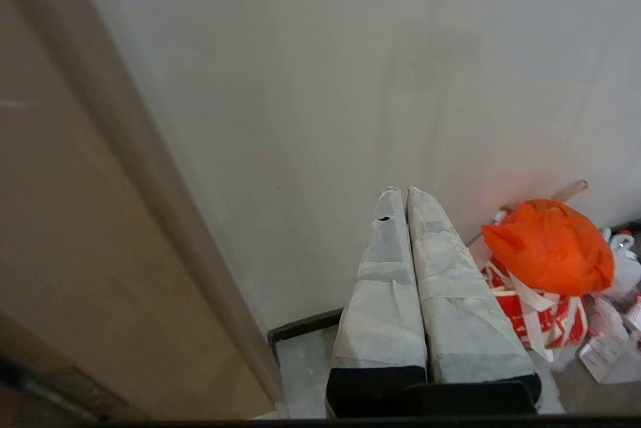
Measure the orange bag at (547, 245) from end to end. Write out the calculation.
Actual span ≈ 19.7 cm
Edge pixels: (523, 203), (576, 295)
Span in the image = sqrt((576 - 523)^2 + (295 - 203)^2) = 106 px
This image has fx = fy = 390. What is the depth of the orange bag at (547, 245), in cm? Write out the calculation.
Depth = focal length * actual span / span in the image = 390 * 19.7 / 106 = 72.5 cm
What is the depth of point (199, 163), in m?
0.531
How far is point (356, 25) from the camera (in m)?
0.465
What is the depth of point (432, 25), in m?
0.493
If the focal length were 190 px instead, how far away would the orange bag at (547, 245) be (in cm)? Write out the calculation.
Depth = focal length * actual span / span in the image = 190 * 19.7 / 106 = 35.3 cm
